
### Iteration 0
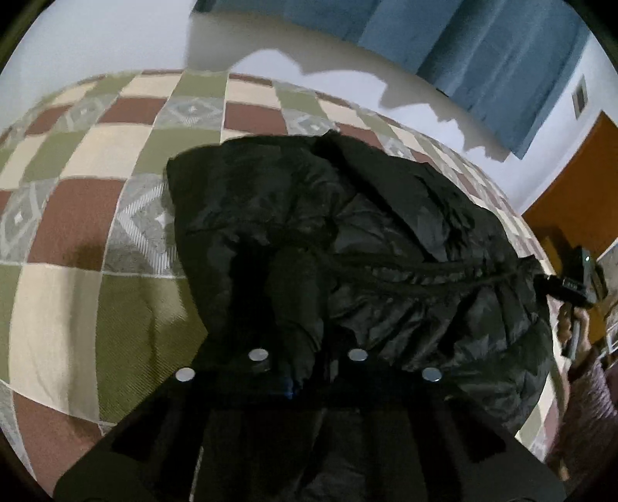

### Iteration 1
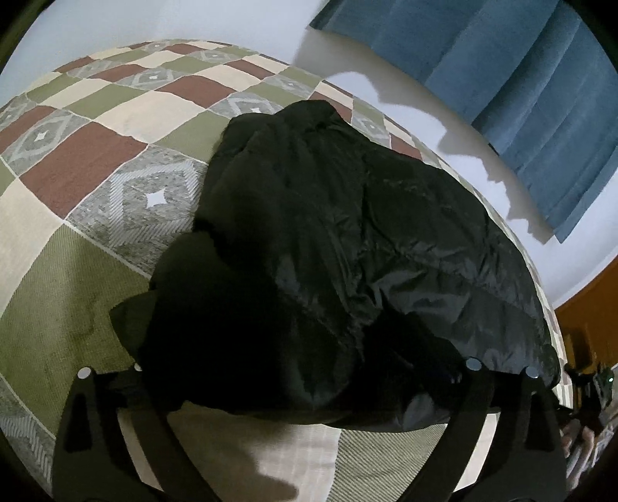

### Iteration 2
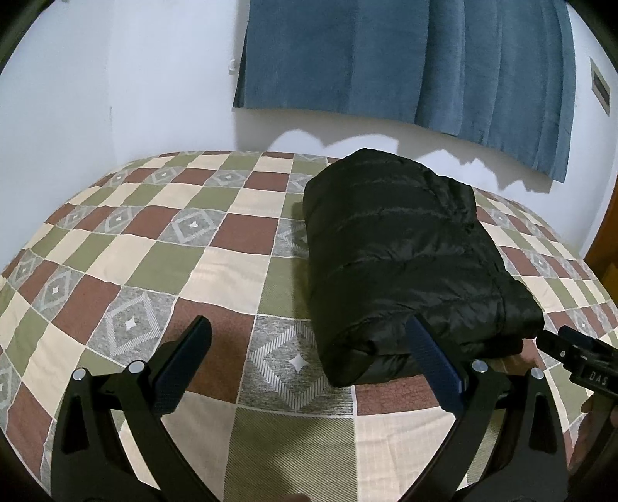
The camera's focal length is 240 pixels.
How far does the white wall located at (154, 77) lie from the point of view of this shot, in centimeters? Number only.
56.4

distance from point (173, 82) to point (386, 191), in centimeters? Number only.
86.1

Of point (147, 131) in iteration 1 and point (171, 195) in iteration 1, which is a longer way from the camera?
point (147, 131) in iteration 1

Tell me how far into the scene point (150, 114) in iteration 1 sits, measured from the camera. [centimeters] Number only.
18.2

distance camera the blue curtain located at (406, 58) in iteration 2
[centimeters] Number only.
50.7

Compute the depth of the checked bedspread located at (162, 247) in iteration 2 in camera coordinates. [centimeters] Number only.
32.6

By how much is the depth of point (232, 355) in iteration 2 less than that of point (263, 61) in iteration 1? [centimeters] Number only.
24.7

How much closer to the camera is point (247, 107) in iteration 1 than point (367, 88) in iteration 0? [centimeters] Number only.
30.1

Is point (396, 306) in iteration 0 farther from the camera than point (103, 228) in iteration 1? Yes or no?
Yes.

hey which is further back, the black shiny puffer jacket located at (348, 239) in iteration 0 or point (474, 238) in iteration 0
point (474, 238) in iteration 0

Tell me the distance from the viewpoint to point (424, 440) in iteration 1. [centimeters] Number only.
11.2

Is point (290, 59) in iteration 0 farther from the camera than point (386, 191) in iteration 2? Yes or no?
Yes.

